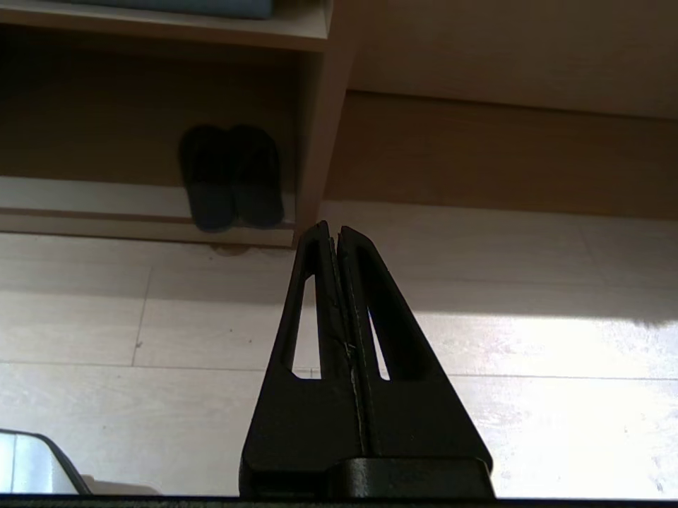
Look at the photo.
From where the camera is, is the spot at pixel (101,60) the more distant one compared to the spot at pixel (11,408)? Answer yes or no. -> yes
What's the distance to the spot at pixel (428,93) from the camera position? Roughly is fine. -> approx. 124 centimeters
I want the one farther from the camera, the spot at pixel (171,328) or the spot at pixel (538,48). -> the spot at pixel (538,48)
